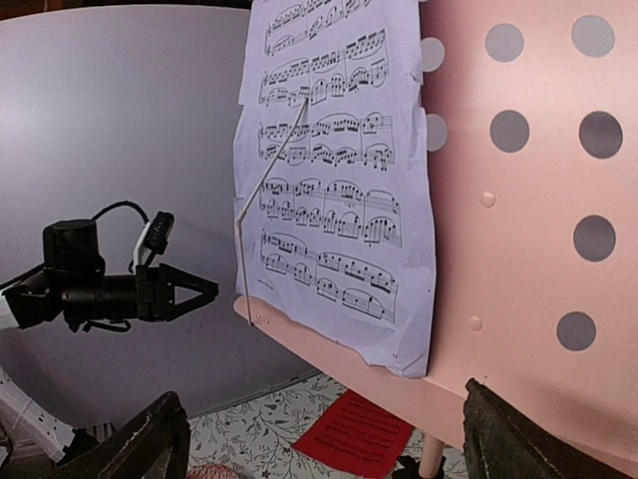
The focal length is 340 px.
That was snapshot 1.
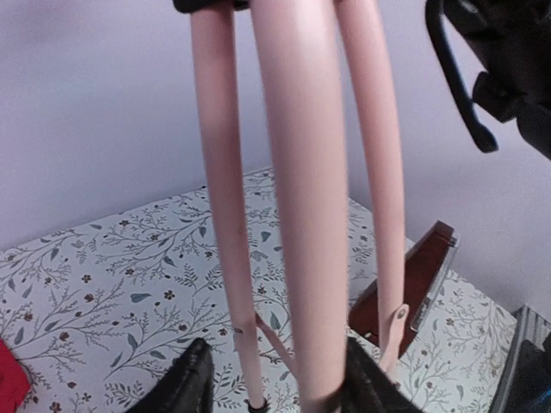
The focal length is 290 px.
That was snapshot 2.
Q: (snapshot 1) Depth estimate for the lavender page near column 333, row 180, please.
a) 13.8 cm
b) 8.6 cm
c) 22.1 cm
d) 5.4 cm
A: c
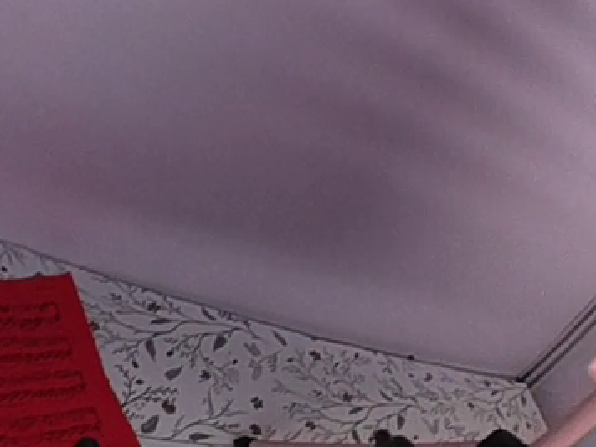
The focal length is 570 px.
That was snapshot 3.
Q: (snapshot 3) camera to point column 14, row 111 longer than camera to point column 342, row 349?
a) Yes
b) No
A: b
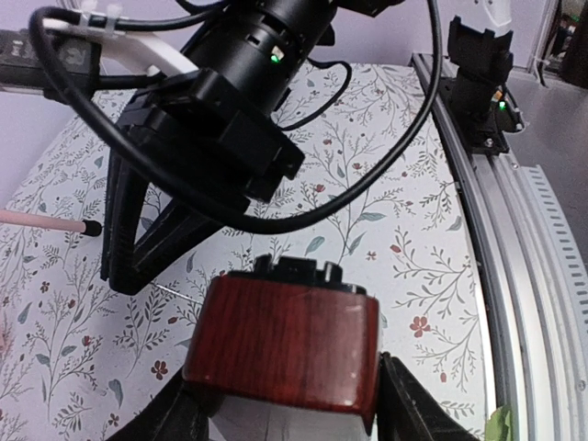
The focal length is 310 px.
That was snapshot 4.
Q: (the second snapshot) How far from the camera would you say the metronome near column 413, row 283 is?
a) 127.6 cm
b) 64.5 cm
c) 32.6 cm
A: c
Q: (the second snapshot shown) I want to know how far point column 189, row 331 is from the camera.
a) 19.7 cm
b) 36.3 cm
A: b
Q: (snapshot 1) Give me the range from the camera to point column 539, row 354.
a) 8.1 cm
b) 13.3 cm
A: b
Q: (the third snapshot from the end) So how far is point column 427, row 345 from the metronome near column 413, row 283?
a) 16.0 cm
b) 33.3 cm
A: a
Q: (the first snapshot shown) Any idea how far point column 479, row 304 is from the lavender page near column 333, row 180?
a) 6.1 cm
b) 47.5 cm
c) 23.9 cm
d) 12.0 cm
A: d
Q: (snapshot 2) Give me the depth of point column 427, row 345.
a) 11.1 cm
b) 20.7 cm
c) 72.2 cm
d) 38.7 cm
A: d
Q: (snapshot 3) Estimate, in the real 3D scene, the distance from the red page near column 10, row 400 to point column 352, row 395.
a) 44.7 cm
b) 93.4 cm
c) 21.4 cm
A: a
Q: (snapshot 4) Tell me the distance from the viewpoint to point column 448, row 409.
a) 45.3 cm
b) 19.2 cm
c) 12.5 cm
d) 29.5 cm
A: b
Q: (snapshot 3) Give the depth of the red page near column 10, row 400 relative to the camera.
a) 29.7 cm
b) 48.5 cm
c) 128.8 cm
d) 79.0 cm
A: b
